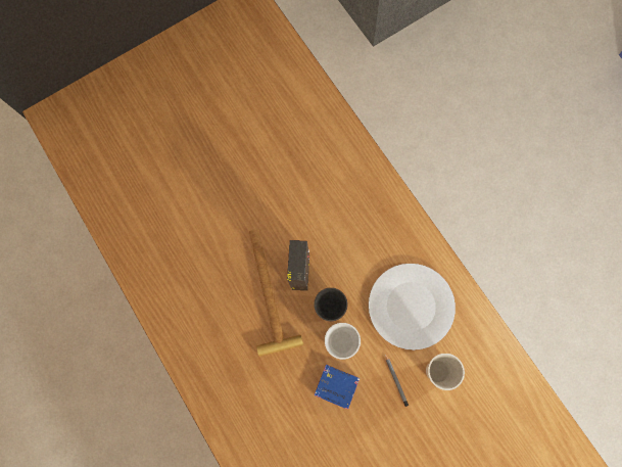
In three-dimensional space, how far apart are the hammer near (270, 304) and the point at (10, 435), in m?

1.29

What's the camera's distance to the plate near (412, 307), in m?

1.39

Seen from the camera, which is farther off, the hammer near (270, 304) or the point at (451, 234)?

point at (451, 234)

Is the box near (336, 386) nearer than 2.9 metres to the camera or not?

yes

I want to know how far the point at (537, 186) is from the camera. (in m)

2.17

